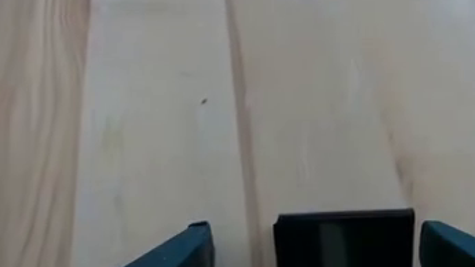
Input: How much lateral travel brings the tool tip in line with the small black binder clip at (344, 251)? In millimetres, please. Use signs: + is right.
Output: +5
